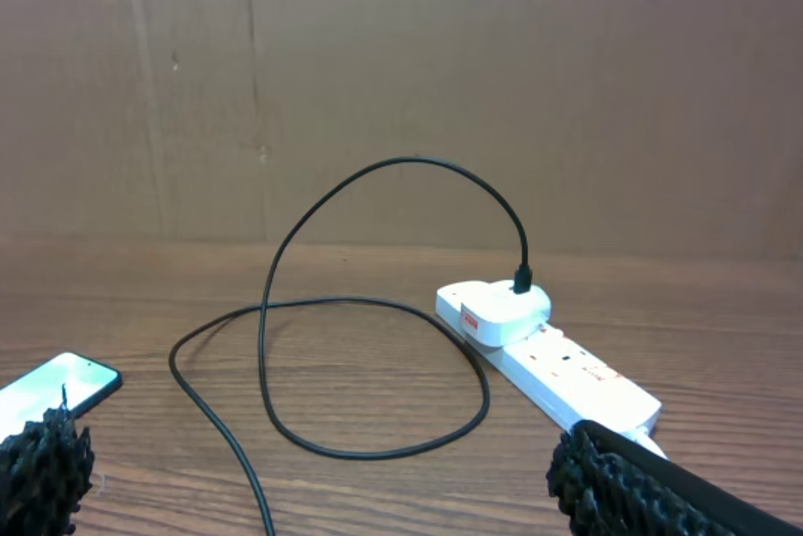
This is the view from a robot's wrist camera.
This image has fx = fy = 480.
Does the black plug at (524, 283) appear on the left or right relative to the tool tip? Tell me briefly.
Going by the photo, right.
What is the depth gap between the gripper fingertips and the black plug at (524, 283), along the approach direction only? A rough figure will do. Tell me briefly.
Looks like 11 inches.
